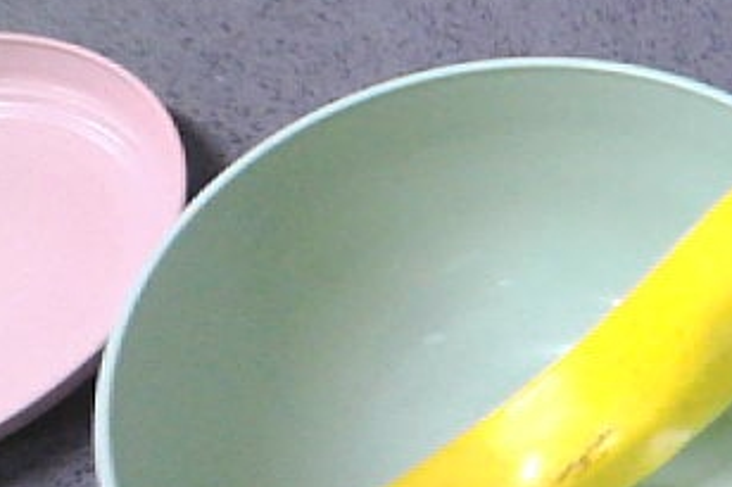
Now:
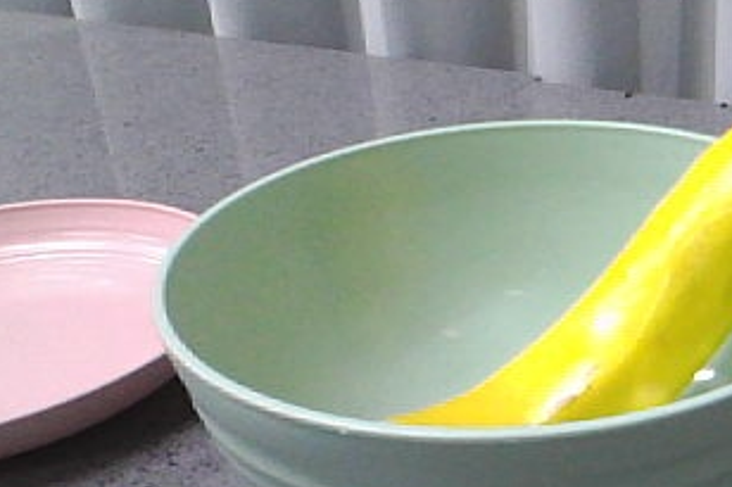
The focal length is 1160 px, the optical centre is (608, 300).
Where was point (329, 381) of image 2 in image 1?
[312, 388]
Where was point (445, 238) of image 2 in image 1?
[429, 192]
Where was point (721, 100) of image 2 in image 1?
out of view
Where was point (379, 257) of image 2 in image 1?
[353, 227]
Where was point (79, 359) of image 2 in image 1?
[25, 278]
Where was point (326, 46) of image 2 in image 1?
out of view
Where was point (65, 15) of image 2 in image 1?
out of view
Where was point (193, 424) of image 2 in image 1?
hidden
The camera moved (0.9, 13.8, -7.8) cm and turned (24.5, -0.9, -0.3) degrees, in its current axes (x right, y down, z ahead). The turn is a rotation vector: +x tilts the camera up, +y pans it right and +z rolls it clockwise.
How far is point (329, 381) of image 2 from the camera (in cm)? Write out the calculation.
In image 1: (312, 388)
Lens distortion: small
Corrected for the turn = (312, 388) rotated by (-24.5, 0.9, 0.3) degrees = (290, 935)
Disparity in y = 935 - 381 = 554 px
Pixels from centre = 935 - 300 = 635 px
Depth = (focal length × move down - pixels from centre × move ahead) / disparity = (1160 × 13.8 - 635 × (-7.8)) / 554 = (16008 - (-4953)) / 554 = 20961 / 554 = 37.8 cm
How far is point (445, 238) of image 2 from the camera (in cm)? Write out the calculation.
In image 1: (429, 192)
Lens distortion: small
Corrected for the turn = (429, 192) rotated by (-24.5, 0.9, 0.3) degrees = (438, 702)
Disparity in y = 702 - 238 = 464 px
Pixels from centre = 702 - 300 = 402 px
Depth = (focal length × move down - pixels from centre × move ahead) / disparity = (1160 × 13.8 - 402 × (-7.8)) / 464 = (16008 - (-3135.6)) / 464 = 19143.6 / 464 = 41.3 cm
